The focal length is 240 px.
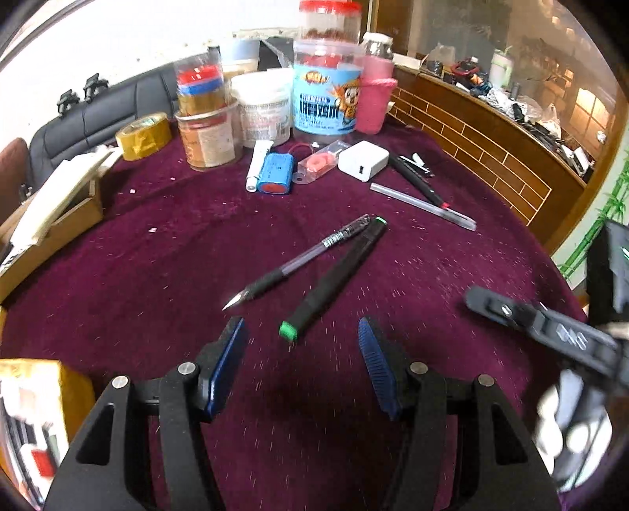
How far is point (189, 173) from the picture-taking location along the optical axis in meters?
0.291

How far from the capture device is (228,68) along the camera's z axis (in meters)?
0.297

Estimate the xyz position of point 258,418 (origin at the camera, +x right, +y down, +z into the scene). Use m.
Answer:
(-0.029, 0.105, 0.132)

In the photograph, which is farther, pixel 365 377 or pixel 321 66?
pixel 321 66

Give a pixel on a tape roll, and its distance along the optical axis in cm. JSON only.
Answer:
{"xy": [144, 136], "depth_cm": 31.1}

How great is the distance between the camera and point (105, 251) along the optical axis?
0.207 meters

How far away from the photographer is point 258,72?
0.978 feet

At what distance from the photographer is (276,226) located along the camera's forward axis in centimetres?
23.6

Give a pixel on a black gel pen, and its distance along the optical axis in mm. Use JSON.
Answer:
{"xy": [299, 263], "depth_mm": 202}

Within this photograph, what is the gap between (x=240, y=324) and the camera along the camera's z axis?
109 millimetres

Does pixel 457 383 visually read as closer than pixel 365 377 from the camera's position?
Yes

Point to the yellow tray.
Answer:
(47, 377)

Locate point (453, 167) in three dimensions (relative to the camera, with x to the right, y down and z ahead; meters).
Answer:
(0.227, -0.136, 0.293)

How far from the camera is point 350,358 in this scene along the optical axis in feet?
0.528

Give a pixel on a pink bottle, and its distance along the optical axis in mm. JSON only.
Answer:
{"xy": [376, 98], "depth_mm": 315}

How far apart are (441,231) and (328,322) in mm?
173

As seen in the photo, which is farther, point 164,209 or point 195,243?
point 164,209

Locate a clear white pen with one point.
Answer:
(423, 206)

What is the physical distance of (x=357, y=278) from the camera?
0.203 meters

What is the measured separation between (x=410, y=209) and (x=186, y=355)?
0.889 feet

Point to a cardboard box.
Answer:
[73, 221]

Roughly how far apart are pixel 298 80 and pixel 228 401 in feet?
1.181

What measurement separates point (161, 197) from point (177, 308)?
0.162 metres
